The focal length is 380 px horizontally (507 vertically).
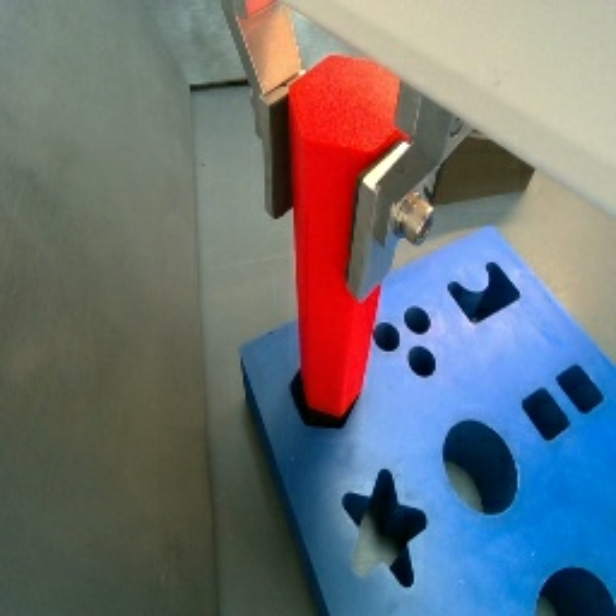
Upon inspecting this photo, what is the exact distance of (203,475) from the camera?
24.9 centimetres

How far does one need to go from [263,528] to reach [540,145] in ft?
0.764

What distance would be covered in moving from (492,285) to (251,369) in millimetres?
203

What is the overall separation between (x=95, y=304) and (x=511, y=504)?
263 mm

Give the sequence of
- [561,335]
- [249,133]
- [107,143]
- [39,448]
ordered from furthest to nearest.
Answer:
[249,133]
[107,143]
[561,335]
[39,448]

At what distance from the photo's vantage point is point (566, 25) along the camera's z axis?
0.188ft

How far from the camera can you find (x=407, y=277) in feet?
0.941

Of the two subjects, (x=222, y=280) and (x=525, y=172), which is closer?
(x=222, y=280)

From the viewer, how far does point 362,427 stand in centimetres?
22.8

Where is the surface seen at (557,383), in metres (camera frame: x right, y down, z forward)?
(0.170, 0.036, 0.247)

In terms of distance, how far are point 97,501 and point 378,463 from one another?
0.150 metres

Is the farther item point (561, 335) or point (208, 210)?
point (208, 210)

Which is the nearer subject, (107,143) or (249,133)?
(107,143)

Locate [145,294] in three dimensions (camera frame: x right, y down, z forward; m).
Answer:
(-0.113, -0.009, 0.274)

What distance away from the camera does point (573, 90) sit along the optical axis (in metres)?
0.058

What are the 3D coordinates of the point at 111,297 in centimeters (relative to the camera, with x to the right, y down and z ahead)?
(-12.5, -0.7, 24.7)

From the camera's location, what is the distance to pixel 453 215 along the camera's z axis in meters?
0.400

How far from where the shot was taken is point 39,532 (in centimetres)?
16.3

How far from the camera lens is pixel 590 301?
0.349 metres

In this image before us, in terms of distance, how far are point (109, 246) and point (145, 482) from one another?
128mm

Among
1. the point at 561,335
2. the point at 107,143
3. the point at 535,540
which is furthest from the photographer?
the point at 107,143

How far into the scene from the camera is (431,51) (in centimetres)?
7.0

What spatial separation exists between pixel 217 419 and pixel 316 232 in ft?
0.586
